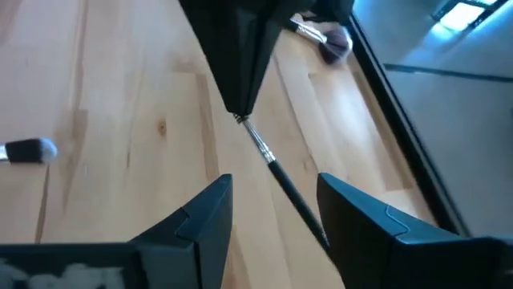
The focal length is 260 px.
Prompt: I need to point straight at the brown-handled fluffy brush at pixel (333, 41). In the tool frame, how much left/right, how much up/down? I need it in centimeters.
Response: 10.0 centimeters right, 6.0 centimeters up.

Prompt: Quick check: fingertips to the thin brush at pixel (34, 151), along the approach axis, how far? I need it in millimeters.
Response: 77 millimeters.

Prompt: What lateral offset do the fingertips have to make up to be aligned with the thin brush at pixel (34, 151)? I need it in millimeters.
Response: 170 millimeters left.

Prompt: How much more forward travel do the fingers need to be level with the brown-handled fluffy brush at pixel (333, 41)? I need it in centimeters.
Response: 29.6 centimeters.

